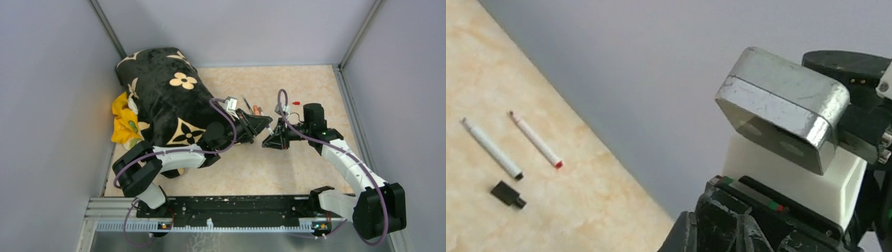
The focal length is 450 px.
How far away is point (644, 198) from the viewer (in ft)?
2.068

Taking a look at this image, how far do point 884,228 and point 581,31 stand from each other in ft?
1.919

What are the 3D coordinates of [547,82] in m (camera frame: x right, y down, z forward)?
(-0.170, -0.059, 0.658)

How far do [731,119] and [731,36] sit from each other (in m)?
0.491

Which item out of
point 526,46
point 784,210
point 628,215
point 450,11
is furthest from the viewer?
point 526,46

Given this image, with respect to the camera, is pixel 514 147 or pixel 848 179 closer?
pixel 848 179

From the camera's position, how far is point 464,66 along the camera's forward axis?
21.95 inches

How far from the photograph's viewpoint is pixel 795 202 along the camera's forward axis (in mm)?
179

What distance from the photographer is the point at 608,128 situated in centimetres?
73.5

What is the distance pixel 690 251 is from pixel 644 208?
1.691 ft

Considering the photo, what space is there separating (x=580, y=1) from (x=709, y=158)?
0.311 metres

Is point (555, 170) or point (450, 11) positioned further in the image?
point (450, 11)

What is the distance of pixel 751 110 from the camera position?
14.7cm

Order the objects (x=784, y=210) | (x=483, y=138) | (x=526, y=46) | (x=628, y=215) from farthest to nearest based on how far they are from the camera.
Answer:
1. (x=526, y=46)
2. (x=628, y=215)
3. (x=483, y=138)
4. (x=784, y=210)

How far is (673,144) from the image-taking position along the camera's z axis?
27.46 inches

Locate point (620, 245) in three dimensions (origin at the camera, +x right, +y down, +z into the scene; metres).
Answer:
(-0.057, 0.142, 0.525)

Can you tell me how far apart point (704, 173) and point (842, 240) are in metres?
0.510

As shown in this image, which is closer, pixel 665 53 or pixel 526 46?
pixel 665 53

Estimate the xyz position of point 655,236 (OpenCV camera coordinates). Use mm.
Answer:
(-18, 147, 583)

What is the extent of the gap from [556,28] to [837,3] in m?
0.428

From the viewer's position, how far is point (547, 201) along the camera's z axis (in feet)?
1.625

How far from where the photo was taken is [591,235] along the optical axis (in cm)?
50.4

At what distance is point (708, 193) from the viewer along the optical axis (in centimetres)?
18.1
